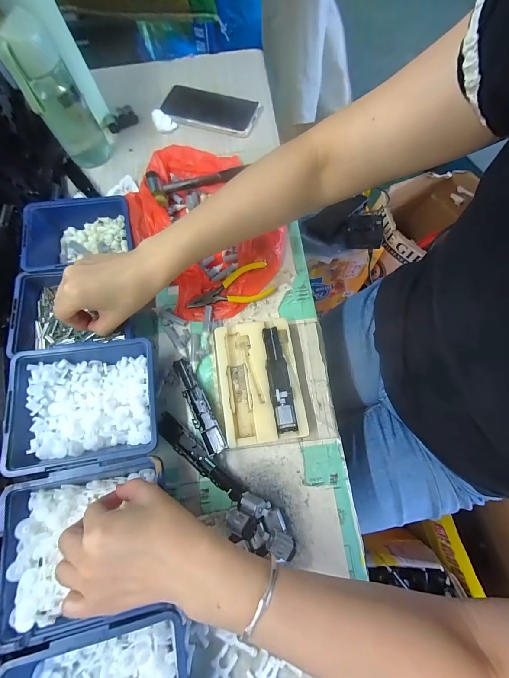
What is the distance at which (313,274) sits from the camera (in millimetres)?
771

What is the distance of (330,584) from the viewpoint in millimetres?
215

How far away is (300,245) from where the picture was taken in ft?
1.323

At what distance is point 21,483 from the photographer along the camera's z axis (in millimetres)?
260

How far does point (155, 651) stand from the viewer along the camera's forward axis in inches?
9.84

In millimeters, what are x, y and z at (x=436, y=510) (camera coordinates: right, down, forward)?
(243, 229, 380)

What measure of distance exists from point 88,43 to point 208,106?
5.549ft

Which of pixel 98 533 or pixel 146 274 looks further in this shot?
pixel 146 274

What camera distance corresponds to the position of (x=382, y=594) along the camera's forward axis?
21.4 centimetres

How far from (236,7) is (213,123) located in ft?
3.692

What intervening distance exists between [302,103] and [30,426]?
1361mm

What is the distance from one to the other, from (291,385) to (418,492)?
0.747ft

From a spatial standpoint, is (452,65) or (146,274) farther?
(146,274)

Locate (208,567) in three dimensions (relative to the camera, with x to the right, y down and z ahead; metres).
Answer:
(-0.031, 0.158, 0.196)

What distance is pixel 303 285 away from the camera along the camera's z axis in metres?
0.380

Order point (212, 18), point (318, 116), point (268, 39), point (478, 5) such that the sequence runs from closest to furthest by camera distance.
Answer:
1. point (478, 5)
2. point (212, 18)
3. point (268, 39)
4. point (318, 116)

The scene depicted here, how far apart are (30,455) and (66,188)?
0.392m

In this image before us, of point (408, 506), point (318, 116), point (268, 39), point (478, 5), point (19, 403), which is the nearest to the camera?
point (478, 5)

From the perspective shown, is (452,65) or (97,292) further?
(97,292)

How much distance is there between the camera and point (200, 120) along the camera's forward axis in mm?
481

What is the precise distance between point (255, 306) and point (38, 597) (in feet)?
1.128

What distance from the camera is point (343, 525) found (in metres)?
0.295

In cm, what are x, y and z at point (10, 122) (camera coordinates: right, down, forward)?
(-40.8, -36.2, 47.5)
